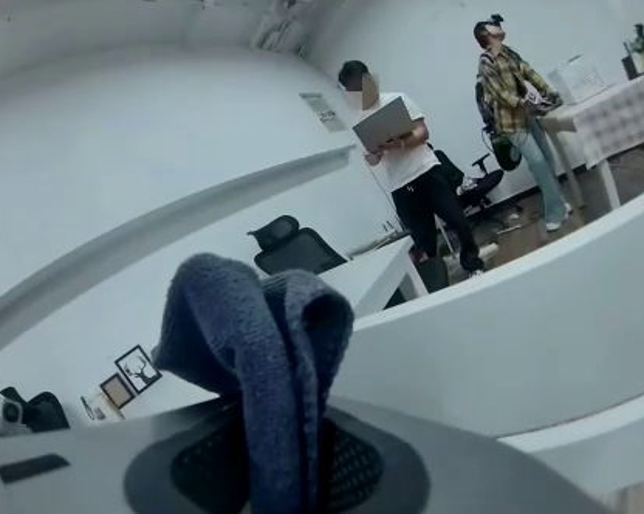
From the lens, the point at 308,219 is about 1834 millimeters away.
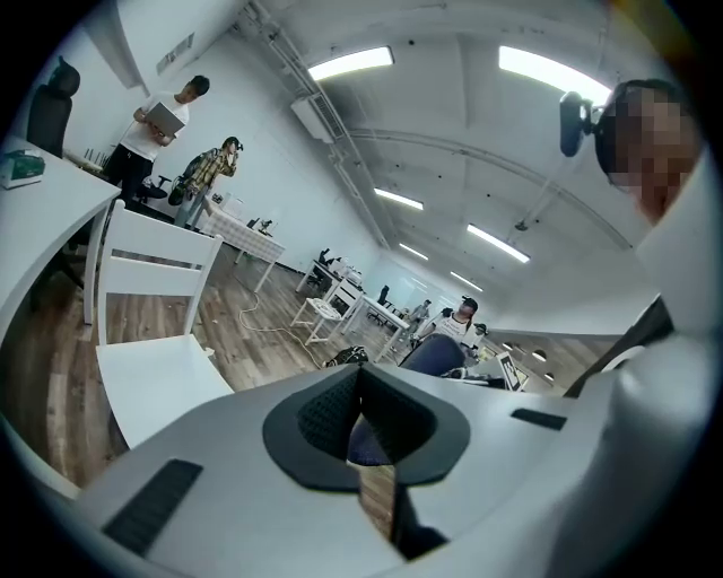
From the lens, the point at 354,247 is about 5584 millimeters away.
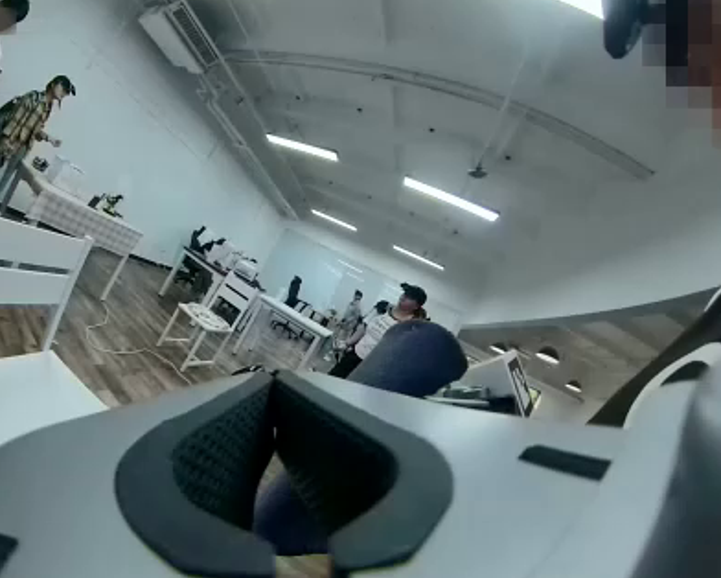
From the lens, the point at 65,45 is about 1027 millimeters away.
